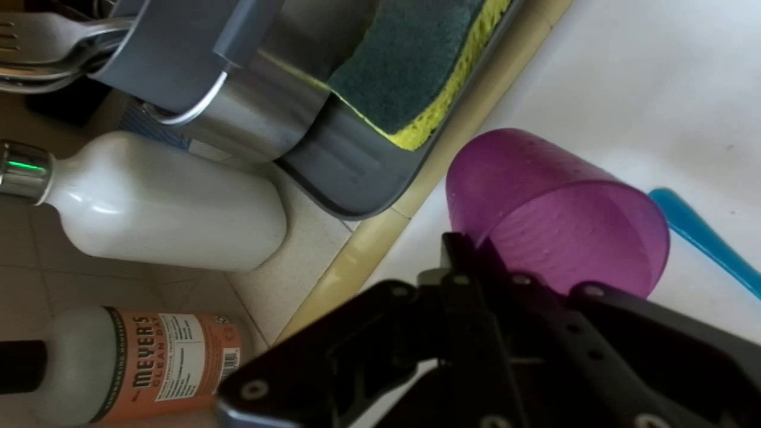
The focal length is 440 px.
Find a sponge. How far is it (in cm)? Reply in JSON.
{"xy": [410, 66], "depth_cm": 21.6}
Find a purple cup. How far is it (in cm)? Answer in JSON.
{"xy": [517, 173], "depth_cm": 16.3}
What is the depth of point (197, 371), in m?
0.284
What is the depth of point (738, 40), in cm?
34.0
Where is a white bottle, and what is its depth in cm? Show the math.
Pixel: (173, 203)
Endpoints: (135, 261), (148, 139)
Size in pixels = sqrt((148 - 135)^2 + (261 - 139)^2) = 123 px
True size ≈ 7.5 cm
Depth = focal length * true size / size in pixels = 440 * 7.5 / 123 = 26.8 cm
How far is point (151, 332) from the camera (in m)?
0.268
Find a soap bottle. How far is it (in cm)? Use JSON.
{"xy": [173, 356], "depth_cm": 27.2}
